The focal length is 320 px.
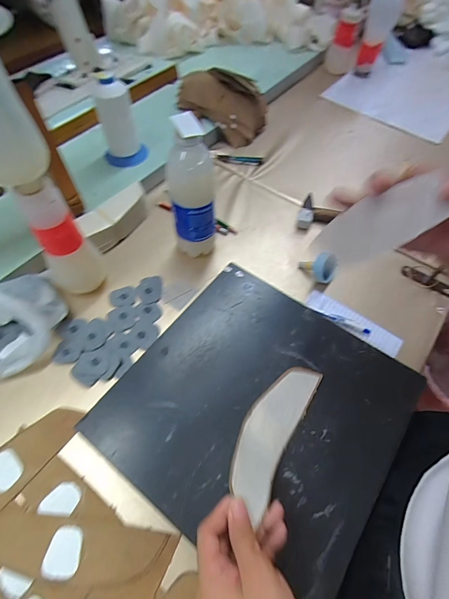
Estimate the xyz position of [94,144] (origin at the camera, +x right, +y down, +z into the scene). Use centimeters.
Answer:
(-23.6, -28.1, 58.8)

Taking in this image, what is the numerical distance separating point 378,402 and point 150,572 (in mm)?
301

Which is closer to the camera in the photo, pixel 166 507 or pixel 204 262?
pixel 166 507

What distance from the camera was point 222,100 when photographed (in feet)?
2.090

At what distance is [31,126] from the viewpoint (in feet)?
1.011

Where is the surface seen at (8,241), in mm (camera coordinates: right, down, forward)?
(-332, -89, 496)

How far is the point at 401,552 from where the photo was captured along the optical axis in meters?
0.312

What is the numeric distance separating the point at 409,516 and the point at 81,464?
0.345 meters

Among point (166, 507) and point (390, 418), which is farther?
point (390, 418)

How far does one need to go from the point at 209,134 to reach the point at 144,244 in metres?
0.301

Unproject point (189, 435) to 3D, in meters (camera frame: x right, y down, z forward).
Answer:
(-0.039, 0.152, 0.362)

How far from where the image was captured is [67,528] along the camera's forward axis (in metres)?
0.328

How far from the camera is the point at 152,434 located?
362 millimetres

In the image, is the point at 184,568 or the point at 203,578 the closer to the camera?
the point at 203,578

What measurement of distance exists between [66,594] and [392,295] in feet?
1.720

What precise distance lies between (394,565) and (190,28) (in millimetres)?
1063

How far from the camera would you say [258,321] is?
0.436 metres

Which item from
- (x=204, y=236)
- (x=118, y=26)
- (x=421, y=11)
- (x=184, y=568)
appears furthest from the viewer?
(x=421, y=11)

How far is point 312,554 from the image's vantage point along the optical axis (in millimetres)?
309

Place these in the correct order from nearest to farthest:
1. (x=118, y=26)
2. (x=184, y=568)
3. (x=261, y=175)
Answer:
(x=184, y=568) < (x=261, y=175) < (x=118, y=26)

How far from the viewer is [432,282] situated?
19.60 inches

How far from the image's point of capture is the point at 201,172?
42.1cm

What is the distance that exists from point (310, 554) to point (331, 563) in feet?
0.065
